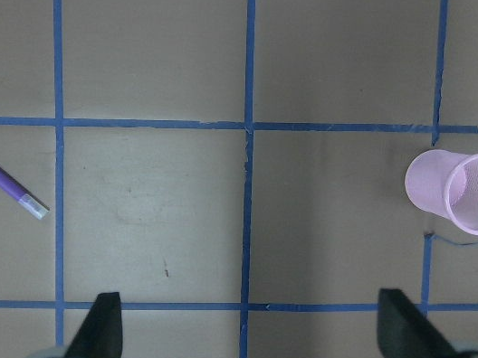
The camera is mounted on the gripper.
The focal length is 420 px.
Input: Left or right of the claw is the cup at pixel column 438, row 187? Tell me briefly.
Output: Right, that's it.
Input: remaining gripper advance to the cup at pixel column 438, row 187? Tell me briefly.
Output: 29.9 centimetres more.
